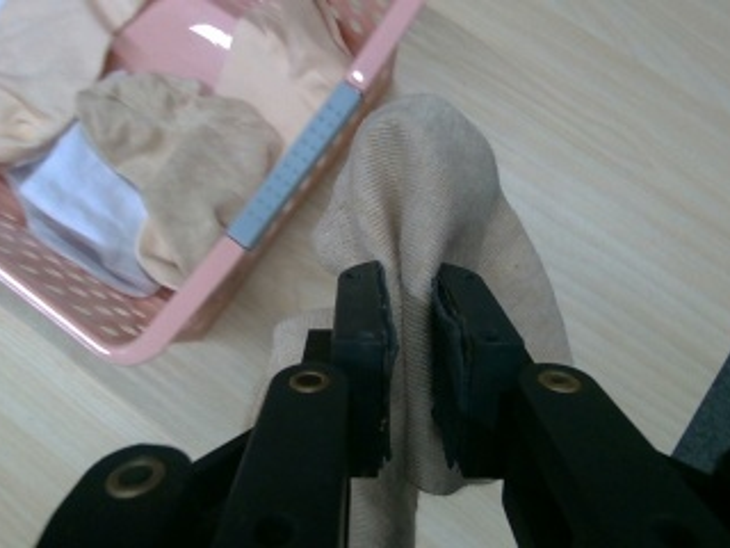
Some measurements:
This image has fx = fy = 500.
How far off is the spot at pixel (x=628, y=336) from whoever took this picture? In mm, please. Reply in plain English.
The spot at pixel (x=628, y=336) is at a depth of 266 millimetres.
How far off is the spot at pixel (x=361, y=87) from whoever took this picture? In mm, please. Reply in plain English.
The spot at pixel (x=361, y=87) is at a depth of 202 millimetres.
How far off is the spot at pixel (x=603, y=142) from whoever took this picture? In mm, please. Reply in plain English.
The spot at pixel (x=603, y=142) is at a depth of 284 millimetres.
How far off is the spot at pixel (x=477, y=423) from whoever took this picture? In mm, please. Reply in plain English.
The spot at pixel (x=477, y=423) is at a depth of 79 millimetres.
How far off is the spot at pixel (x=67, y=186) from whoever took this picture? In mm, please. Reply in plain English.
The spot at pixel (x=67, y=186) is at a depth of 249 millimetres.
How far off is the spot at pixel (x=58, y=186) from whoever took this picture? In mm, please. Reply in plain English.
The spot at pixel (x=58, y=186) is at a depth of 247 millimetres.
